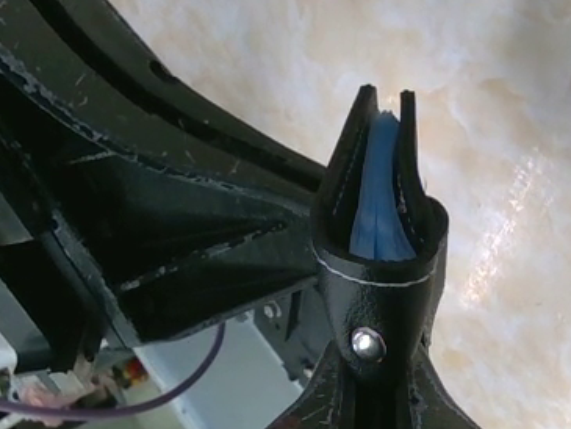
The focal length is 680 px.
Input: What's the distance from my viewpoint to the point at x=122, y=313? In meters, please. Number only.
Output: 0.194
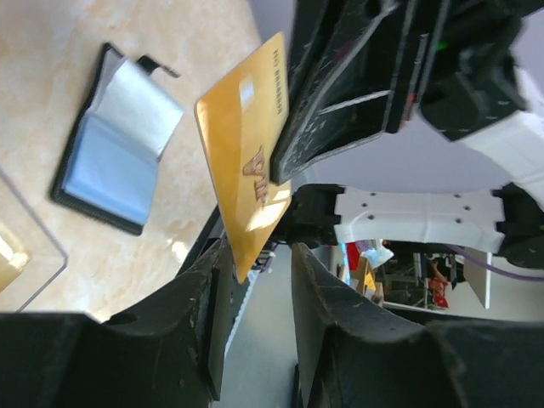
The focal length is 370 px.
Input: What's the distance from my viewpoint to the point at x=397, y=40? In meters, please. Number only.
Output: 0.172
